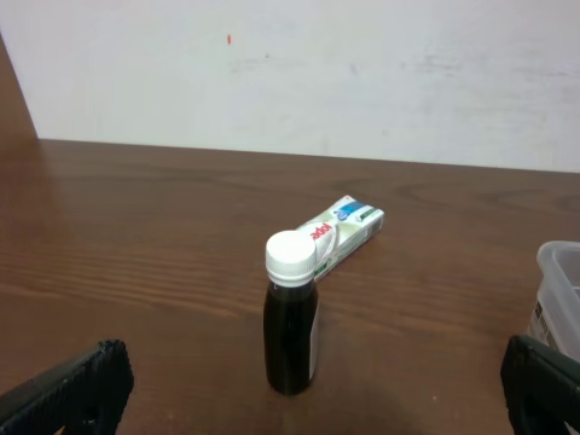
Range to the point at (405, 46)? Answer in a sentence. -> The camera is 51.8 centimeters from the point at (405, 46).
Range to the point at (563, 199)? Answer in a sentence. -> The camera is 49.8 centimeters from the point at (563, 199).
Range to the point at (454, 29)? Answer in a sentence. -> The camera is 49.7 centimeters from the point at (454, 29).
Range to the point at (297, 99)? Answer in a sentence. -> The camera is 58.1 centimeters from the point at (297, 99).
Range to the point at (343, 146)? Answer in a sentence. -> The camera is 60.6 centimeters from the point at (343, 146).
Range to the point at (396, 407)? Answer in a sentence. -> The camera is 26.0 centimeters from the point at (396, 407).
